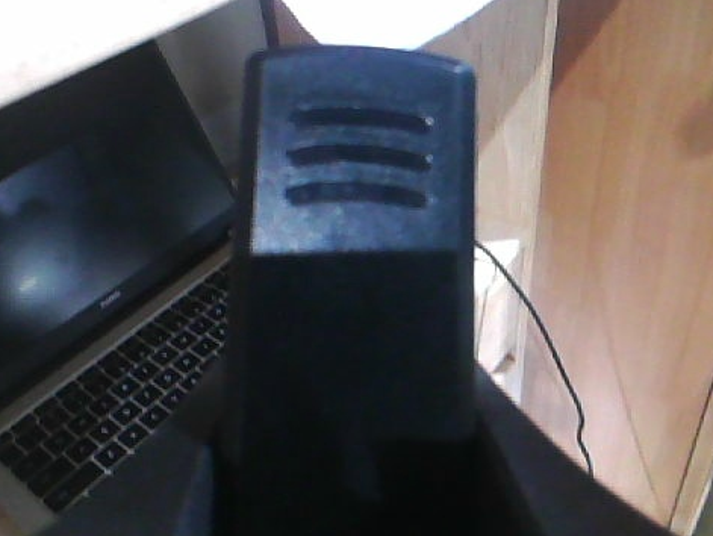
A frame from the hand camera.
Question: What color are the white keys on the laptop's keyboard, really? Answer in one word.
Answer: Black

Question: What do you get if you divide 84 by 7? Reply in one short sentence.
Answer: 84 divided by 7 is 12.

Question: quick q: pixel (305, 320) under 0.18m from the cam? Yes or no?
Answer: yes

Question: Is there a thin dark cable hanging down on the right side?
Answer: Yes, there is.

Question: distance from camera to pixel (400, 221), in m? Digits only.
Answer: 0.095

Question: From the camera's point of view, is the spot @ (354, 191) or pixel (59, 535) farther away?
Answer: spot @ (354, 191)

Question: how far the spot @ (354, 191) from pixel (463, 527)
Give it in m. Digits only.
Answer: 0.042

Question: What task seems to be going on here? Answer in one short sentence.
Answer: A dark object with three slots is being held up close to the camera, but the exact task isn't clear.

